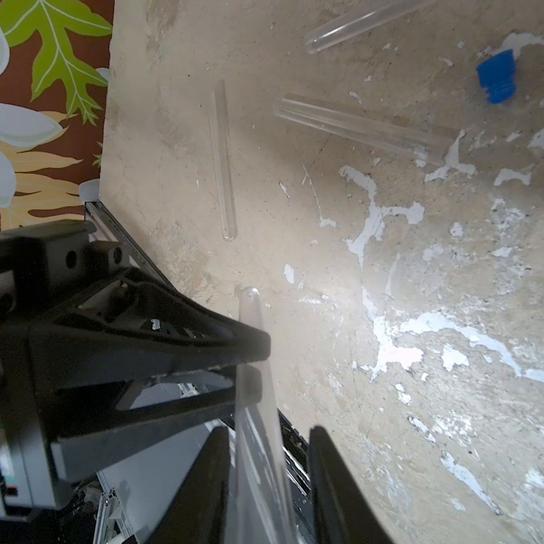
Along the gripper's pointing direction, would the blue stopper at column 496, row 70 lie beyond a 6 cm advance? Yes
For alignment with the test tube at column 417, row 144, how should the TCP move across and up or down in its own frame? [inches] Move the gripper 3.8 in right and 2.7 in up.
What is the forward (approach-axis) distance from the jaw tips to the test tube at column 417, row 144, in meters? 0.152 m more.
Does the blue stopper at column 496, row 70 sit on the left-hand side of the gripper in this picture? No
